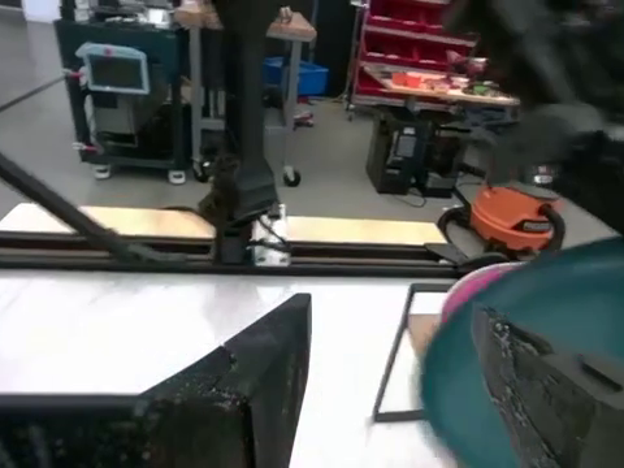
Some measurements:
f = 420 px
Operator: From where the camera stands, is the surface at [594, 281] or the surface at [290, 196] closer?
Robot: the surface at [594, 281]
Operator: the depth at the surface at [503, 43]? Don't use digits.
Robot: twenty-six centimetres
Operator: Checking: how far is the surface at [191, 307] from my camera right now? Don't use digits.
Robot: fifty-five centimetres
Operator: Pick the nearer of the surface at [532, 428] and the surface at [129, 70].
Robot: the surface at [532, 428]
Operator: Tell me the distance from the viewpoint to the surface at [74, 22]. Don't use digits.
Robot: two hundred eighteen centimetres
